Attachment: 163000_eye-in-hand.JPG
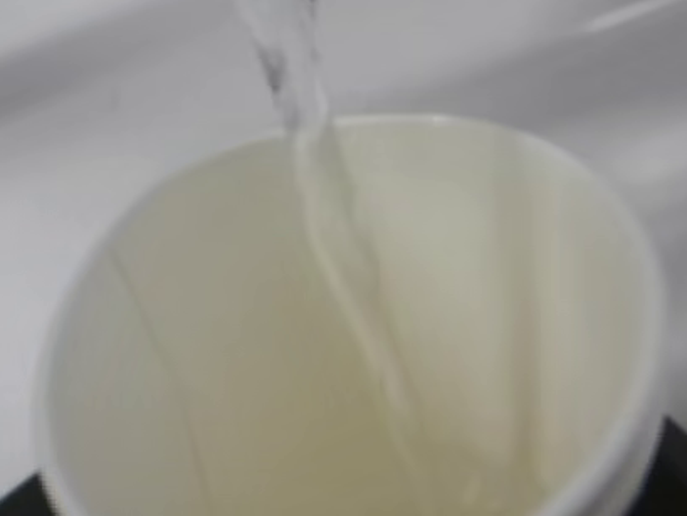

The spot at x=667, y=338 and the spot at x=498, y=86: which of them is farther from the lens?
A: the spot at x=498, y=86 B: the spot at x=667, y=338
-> A
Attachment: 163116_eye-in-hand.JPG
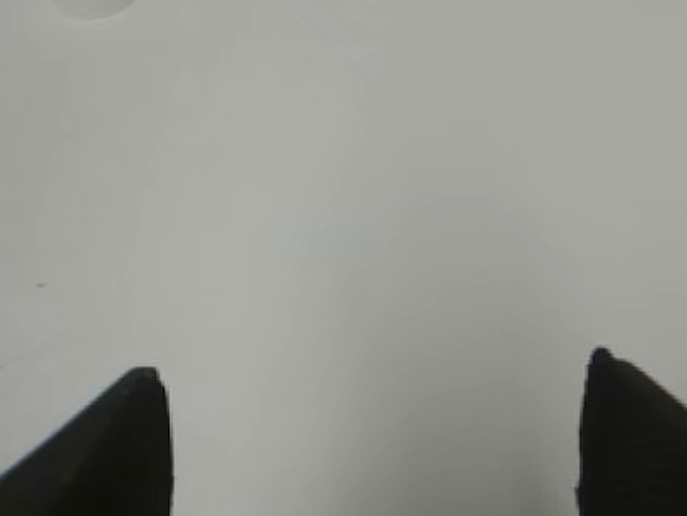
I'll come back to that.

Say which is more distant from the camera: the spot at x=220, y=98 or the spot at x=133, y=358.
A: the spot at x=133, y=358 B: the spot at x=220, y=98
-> B
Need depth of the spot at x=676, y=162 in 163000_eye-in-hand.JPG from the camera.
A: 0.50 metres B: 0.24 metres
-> B
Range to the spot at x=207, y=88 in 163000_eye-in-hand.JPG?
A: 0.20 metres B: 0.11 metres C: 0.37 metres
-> C
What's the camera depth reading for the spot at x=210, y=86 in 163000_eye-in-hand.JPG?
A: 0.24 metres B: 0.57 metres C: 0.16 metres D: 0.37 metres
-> D
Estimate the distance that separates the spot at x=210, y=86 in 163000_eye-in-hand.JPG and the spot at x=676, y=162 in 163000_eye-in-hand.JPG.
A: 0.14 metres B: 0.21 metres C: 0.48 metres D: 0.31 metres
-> B
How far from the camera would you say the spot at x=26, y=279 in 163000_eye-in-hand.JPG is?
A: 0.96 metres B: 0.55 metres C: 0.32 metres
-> C
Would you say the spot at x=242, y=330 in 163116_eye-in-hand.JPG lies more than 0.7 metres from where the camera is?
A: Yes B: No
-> B
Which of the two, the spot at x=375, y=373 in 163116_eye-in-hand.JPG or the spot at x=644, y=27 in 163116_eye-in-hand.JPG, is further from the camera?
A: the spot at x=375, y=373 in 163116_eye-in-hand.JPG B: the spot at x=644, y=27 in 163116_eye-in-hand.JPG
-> B
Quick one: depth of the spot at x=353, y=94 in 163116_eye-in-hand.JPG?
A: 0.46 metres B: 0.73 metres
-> A
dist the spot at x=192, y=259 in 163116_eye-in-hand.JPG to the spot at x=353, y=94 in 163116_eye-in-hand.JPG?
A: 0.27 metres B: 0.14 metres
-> B
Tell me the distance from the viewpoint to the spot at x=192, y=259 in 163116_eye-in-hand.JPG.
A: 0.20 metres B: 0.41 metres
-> B
